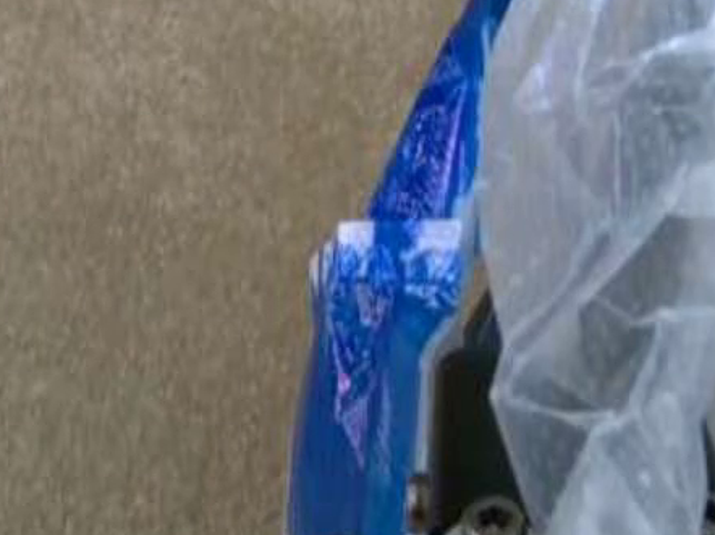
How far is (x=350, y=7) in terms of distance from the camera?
0.476 meters

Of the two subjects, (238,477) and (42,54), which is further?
(42,54)

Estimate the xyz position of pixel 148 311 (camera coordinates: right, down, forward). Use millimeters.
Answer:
(-101, 17, 405)

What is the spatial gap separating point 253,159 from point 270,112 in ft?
0.080

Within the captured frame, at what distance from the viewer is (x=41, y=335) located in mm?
398

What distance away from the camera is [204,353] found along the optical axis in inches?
15.77

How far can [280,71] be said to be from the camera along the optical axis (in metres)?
0.459

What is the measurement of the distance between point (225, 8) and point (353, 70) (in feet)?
0.253

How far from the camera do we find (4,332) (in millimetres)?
397

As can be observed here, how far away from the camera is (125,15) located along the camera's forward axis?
0.468 meters

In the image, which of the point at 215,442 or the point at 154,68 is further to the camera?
the point at 154,68

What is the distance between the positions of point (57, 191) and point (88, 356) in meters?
0.071

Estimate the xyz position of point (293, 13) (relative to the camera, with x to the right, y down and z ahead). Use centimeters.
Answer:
(-3.5, -10.9, 47.4)

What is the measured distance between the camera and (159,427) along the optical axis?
1.268 feet

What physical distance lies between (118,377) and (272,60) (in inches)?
6.20

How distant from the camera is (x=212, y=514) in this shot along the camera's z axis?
37.5cm

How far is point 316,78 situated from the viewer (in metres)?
0.458

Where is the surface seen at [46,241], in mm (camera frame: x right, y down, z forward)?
(-151, -9, 415)

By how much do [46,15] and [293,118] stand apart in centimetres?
14.0

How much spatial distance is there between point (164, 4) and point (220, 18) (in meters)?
0.032
